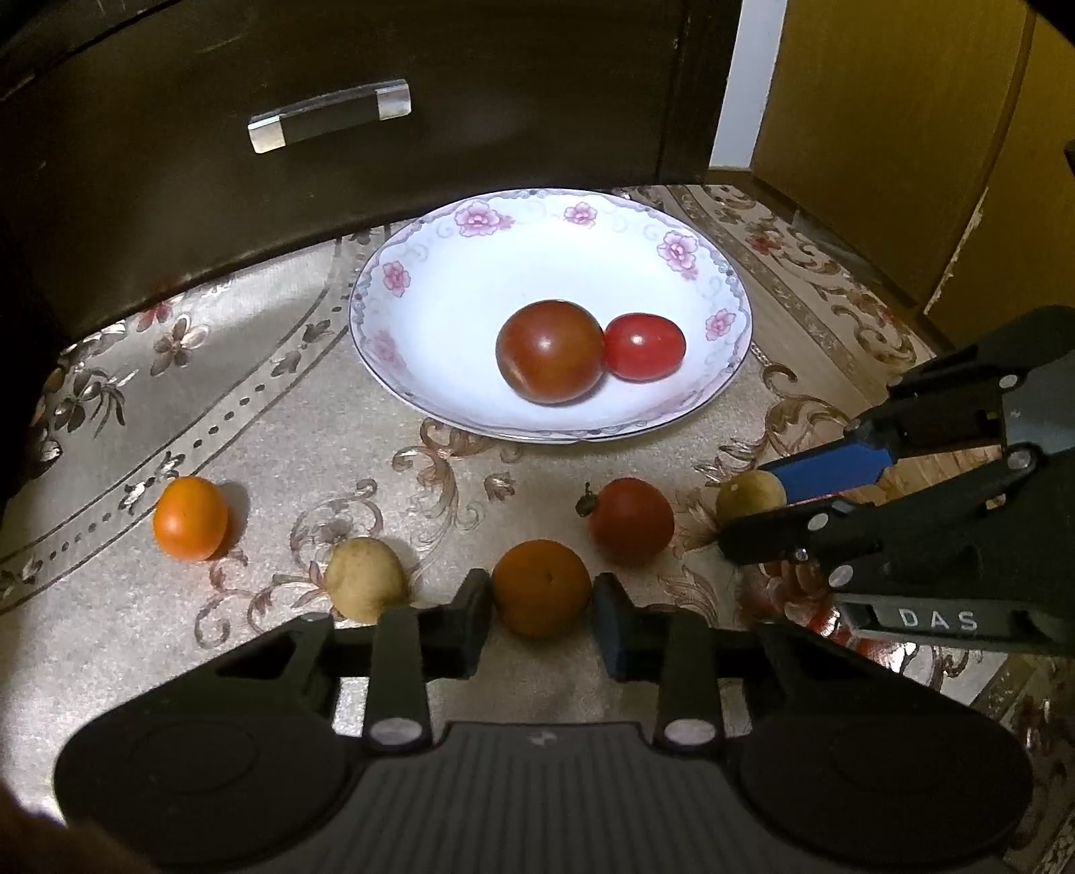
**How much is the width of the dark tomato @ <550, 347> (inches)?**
About 1.6 in, judging by the image.

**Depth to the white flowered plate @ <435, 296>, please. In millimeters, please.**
238 mm or so.

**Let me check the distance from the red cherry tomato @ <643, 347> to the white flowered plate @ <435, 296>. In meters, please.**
roughly 0.111 m

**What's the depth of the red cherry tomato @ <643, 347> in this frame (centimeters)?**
Looks like 19.4 cm.

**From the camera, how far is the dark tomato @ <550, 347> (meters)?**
Roughly 0.178 m.

